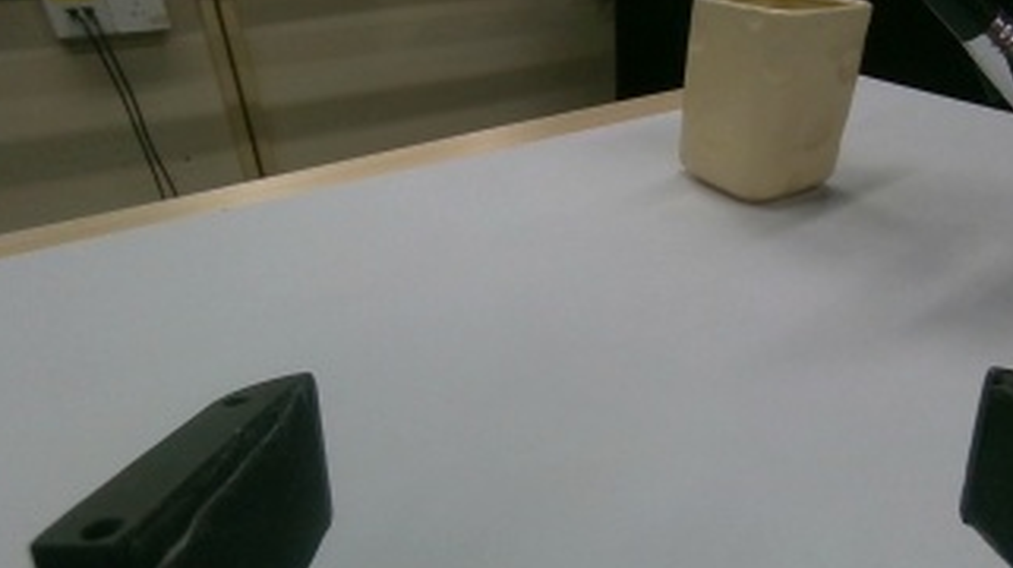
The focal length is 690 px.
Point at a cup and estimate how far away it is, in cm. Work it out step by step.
Position in the image: (771, 89)
Endpoints: (685, 83), (851, 104)
Span in the image = sqrt((851 - 685)^2 + (104 - 83)^2) = 167 px
Actual span ≈ 9.8 cm
Distance from the camera = focal length * actual span / span in the image = 690 * 9.8 / 167 = 40.5 cm
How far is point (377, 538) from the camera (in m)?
0.211
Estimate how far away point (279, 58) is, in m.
1.377
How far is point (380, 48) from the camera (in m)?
1.489
